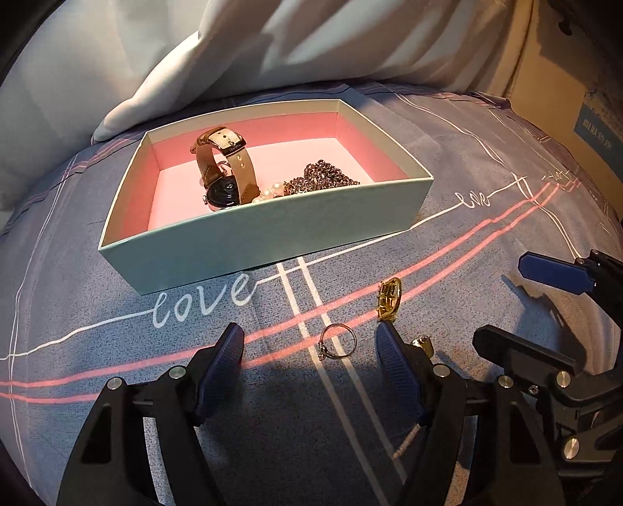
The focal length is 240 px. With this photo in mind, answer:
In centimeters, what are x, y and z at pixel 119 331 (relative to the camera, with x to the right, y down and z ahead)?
(-11.4, 4.1, 10.3)

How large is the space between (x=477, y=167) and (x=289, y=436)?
30.9 centimetres

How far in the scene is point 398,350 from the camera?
0.289 ft

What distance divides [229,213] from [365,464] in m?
0.132

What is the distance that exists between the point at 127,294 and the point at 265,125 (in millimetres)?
191

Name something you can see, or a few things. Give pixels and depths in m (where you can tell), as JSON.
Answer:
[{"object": "watch", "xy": [224, 194], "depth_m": 0.165}, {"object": "open box", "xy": [273, 241], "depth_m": 0.127}, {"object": "bedsheet", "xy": [117, 273]}, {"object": "gold ring", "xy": [389, 299]}, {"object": "thin ring", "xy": [338, 341]}, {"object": "white duvet", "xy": [273, 47]}]

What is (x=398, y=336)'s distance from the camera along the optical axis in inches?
3.80

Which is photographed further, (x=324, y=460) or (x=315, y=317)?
(x=315, y=317)

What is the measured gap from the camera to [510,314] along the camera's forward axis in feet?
0.387

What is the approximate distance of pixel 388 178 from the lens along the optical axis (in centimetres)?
17.5

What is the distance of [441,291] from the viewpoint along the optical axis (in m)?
0.134

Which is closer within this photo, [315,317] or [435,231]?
[315,317]

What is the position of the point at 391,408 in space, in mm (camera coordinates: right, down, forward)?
(39, 72, 96)

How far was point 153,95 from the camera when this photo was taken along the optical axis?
0.186m

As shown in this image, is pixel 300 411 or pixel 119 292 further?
pixel 119 292

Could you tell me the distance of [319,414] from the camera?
96 millimetres

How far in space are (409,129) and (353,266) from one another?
207mm

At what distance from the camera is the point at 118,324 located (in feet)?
0.344
